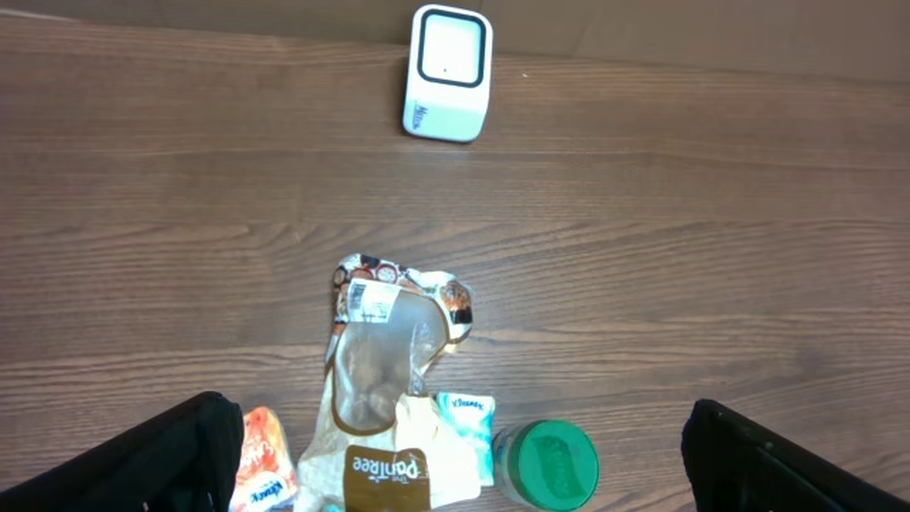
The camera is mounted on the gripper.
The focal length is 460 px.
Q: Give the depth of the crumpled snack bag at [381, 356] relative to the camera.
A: 0.393 m
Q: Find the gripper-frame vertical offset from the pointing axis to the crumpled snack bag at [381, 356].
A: down 0.176 m
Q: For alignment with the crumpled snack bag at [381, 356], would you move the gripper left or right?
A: left
